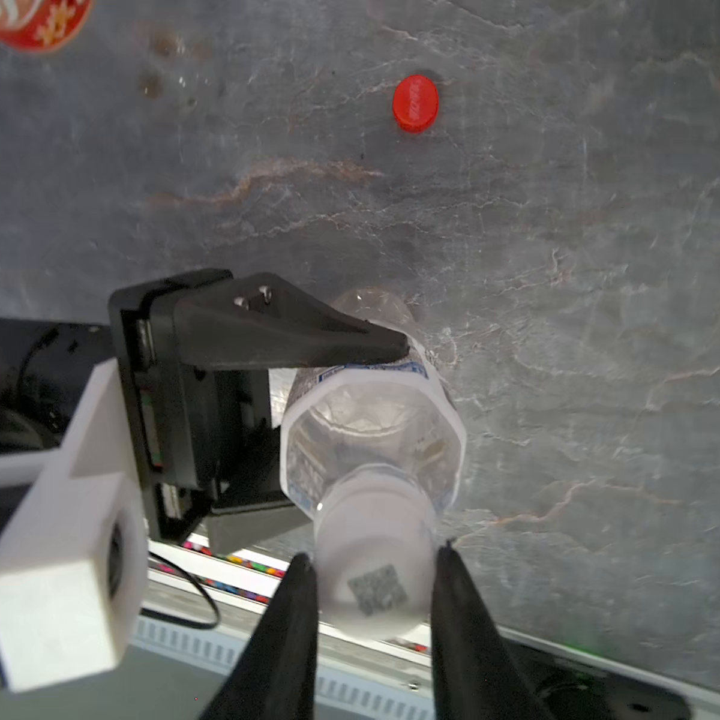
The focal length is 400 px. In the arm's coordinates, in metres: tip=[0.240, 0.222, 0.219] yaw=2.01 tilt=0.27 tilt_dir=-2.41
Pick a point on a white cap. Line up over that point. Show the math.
White cap: at (375, 579)
Where the gripper would land: (371, 580)
Offset right in the image ≈ 0.001 m
Offset up in the image ≈ 0.006 m
Image right, in the arm's axes = (cos(yaw), sin(yaw)) = (cos(2.01), sin(2.01)) = (-0.425, 0.905)
Image up, in the arm's axes = (-sin(yaw), cos(yaw)) = (-0.905, -0.425)
Move = offset right * image right + offset up * image up = 0.001 * (-0.425, 0.905) + 0.006 * (-0.905, -0.425) = (-0.006, -0.002) m
Target = tip + move = (0.240, 0.222) + (-0.006, -0.002) = (0.234, 0.220) m
Length of the move = sqrt((-0.006)^2 + (-0.002)^2) = 0.006 m
Lined up before moving (within 0.02 m)? 0.006 < 0.02, so yes
